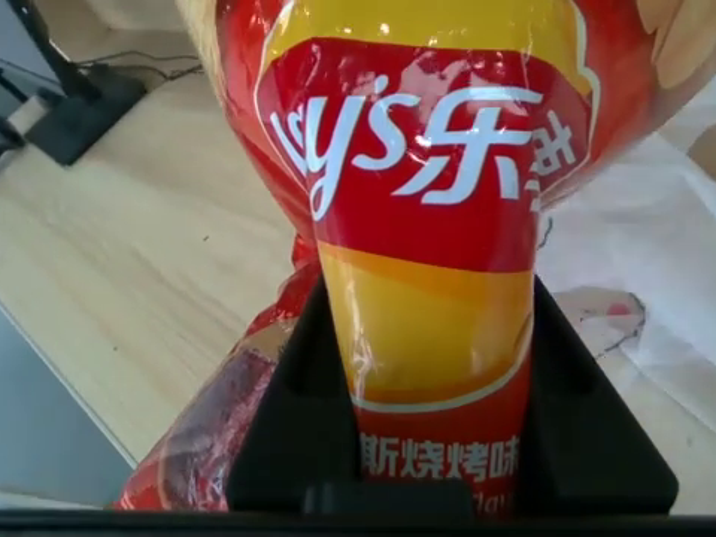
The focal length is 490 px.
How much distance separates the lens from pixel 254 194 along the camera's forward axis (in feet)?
1.710

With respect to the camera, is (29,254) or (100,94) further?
(100,94)

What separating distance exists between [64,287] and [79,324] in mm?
78

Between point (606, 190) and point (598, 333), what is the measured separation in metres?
0.089

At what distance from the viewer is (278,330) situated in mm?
116

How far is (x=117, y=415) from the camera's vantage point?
16.83 inches

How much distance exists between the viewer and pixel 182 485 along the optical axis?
0.103m

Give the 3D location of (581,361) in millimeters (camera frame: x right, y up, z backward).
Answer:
(38, -16, -80)

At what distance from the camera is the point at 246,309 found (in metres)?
0.433

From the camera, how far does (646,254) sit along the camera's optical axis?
24.7 centimetres

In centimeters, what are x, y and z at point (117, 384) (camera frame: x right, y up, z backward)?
(-21.7, -10.4, -44.9)

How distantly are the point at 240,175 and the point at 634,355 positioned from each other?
0.433m

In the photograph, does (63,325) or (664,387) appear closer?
(664,387)

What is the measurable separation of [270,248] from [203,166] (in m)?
0.198

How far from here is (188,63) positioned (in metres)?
0.784

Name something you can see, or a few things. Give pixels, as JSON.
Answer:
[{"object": "packet", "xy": [425, 224]}]

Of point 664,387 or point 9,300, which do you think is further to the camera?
point 9,300

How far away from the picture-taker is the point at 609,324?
0.284 m
